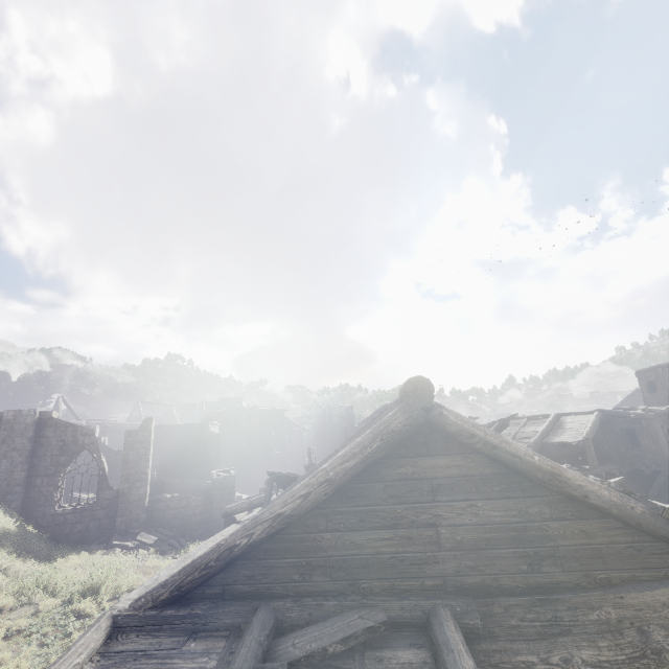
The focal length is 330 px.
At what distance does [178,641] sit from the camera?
420cm

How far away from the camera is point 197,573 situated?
4586 millimetres

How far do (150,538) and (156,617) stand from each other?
604 inches

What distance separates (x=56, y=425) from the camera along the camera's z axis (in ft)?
58.3

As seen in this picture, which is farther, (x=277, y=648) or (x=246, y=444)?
(x=246, y=444)

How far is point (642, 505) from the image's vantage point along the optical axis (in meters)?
4.33

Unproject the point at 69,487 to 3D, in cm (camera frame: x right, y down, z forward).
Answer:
(-2223, 1285, 2806)

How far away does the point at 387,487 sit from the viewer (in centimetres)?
467

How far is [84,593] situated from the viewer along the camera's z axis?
1150 centimetres

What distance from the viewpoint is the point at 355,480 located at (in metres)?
4.73

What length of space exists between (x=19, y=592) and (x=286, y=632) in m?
13.6

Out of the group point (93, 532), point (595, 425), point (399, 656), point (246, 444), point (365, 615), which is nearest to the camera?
point (399, 656)

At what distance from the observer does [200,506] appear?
63.6ft

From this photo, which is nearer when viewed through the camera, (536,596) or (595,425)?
(536,596)

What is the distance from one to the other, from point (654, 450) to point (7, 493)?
32.3 meters

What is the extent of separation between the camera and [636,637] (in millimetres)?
3896

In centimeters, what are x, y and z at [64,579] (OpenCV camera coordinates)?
(-991, 899, 1227)

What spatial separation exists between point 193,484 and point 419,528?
2400cm

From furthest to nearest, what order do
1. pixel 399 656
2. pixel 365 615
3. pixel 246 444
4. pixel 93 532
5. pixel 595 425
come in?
pixel 246 444
pixel 595 425
pixel 93 532
pixel 365 615
pixel 399 656

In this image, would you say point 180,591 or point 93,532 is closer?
point 180,591

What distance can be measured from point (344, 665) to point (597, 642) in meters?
2.99

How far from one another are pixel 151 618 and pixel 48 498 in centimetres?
1773

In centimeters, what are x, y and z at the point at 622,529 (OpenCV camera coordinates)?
(371, 251, 431)
